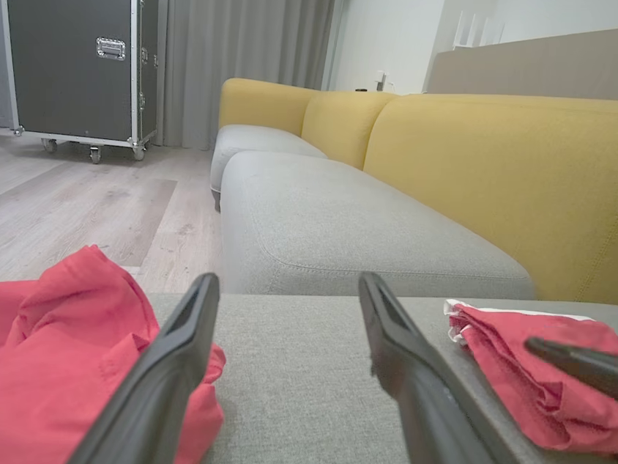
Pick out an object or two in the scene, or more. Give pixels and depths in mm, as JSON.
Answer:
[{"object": "grey-and-yellow sofa", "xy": [551, 195], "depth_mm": 757}]

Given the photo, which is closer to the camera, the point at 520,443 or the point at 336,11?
the point at 520,443

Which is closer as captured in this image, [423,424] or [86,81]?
[423,424]

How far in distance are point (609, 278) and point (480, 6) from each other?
1.58m

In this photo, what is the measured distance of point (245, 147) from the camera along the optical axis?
163.5cm

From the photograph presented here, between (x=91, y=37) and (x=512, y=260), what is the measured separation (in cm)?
239.3

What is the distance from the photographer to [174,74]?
10.331 ft

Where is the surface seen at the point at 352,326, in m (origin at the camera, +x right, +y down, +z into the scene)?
(0.042, 0.091, 0.342)

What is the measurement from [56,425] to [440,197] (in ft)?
3.62

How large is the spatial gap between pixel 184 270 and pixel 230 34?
274.5cm

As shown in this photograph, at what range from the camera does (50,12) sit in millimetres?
1918

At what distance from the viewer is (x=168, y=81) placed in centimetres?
315.4

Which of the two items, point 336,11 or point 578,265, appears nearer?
point 578,265

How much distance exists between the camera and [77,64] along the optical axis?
6.684ft

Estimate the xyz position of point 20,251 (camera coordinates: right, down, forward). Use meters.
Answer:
(-0.926, 0.061, 1.078)

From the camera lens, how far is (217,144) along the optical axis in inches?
74.65

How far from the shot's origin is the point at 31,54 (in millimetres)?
1955

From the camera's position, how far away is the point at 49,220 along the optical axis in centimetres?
133.9
